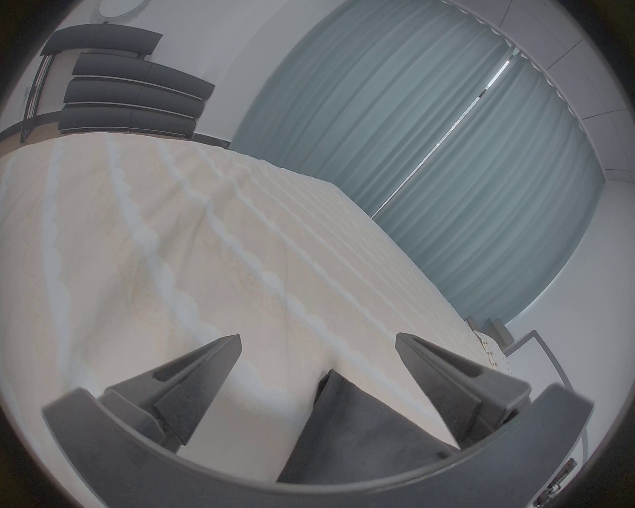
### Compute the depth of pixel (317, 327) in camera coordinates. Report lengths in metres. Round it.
In this image, the depth of pixel (317, 327) is roughly 0.15 m.

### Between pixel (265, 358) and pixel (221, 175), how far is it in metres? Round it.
Pixel (221, 175) and pixel (265, 358) sit about 0.26 m from each other.

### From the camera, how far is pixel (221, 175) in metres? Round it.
The picture puts pixel (221, 175) at a depth of 0.23 m.

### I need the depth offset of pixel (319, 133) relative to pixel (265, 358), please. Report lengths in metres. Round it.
Compared with pixel (265, 358), pixel (319, 133) is farther from the lens by 1.17 m.

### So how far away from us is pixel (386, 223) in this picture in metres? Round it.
Judging by eye, pixel (386, 223) is 1.28 m from the camera.

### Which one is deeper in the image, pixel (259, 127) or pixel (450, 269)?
Of the two, pixel (450, 269) and pixel (259, 127), the farther is pixel (259, 127).

